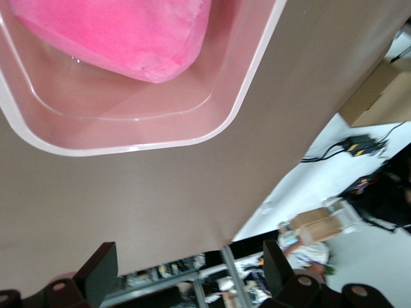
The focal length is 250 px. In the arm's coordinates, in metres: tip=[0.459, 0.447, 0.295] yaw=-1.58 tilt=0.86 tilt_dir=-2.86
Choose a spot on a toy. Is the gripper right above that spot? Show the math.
Toy: at (123, 36)
Spot straight below the gripper: (134, 61)
Gap right in the picture: about -0.005 m
Gap up in the picture: about 0.029 m
Picture right, in the arm's axes = (cos(yaw), sin(yaw)) = (cos(-1.58), sin(-1.58)) = (-0.009, -1.000)
Picture up, in the arm's axes = (-sin(yaw), cos(yaw)) = (1.000, -0.009)
Move = gap right * picture right + gap up * picture up = -0.005 * (-0.009, -1.000) + 0.029 * (1.000, -0.009) = (0.029, 0.005) m
Target = tip + move = (0.459, 0.447) + (0.029, 0.005) = (0.488, 0.452) m
Distance to move = sqrt(0.029^2 + 0.005^2) = 0.029 m
Lined up (within 0.02 m)? 0.029 >= 0.02, so no
